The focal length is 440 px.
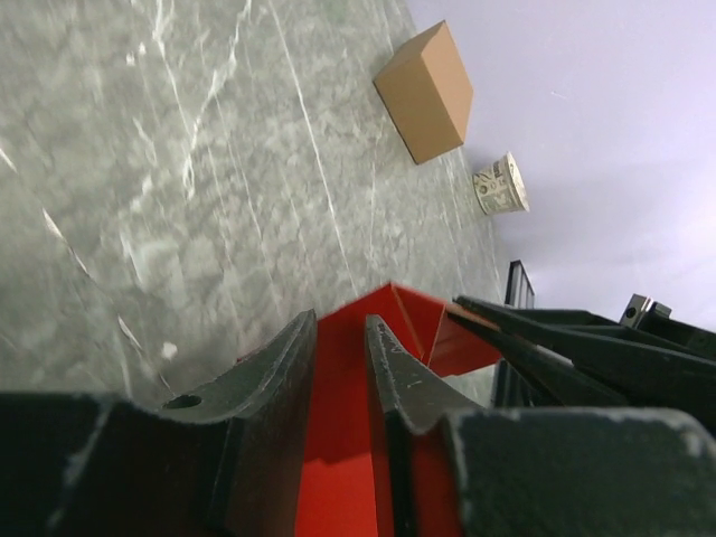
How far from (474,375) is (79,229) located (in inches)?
14.59

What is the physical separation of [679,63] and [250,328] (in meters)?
0.661

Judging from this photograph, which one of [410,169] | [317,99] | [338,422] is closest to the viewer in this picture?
[338,422]

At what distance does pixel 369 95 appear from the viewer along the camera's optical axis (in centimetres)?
39.3

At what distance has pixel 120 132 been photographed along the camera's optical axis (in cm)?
16.8

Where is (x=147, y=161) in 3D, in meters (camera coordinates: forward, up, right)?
(0.175, 0.044, -0.084)

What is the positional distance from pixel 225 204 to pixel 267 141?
60 mm

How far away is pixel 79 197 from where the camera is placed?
0.485 feet

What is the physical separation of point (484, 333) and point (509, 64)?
0.565 metres

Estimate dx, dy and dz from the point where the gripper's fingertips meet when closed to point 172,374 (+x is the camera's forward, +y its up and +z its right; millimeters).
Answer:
(10, -20, -61)

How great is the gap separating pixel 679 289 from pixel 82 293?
81.4cm

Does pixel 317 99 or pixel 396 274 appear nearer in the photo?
pixel 317 99

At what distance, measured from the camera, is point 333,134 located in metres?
0.315

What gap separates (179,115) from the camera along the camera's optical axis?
0.196m

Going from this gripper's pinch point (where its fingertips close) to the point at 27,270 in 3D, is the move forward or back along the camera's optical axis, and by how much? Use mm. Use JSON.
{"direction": "back", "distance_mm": 20}

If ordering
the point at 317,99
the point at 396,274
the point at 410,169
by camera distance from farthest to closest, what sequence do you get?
the point at 410,169 → the point at 396,274 → the point at 317,99

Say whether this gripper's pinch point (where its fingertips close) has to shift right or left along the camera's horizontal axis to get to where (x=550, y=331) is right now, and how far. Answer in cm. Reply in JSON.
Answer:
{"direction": "right", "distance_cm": 8.7}

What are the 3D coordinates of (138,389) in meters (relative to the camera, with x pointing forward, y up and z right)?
(0.147, -0.040, -0.074)

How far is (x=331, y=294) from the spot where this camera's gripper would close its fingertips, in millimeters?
109

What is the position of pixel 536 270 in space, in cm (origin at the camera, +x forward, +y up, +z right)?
(75.9, 0.2, 31.3)

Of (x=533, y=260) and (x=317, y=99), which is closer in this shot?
(x=317, y=99)

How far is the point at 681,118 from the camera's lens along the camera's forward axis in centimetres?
58.6

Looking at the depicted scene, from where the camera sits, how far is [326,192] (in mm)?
284

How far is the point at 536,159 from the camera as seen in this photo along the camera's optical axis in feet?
2.211

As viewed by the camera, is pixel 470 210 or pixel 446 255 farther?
pixel 470 210

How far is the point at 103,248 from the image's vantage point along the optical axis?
0.493 feet

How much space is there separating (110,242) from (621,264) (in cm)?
75.4
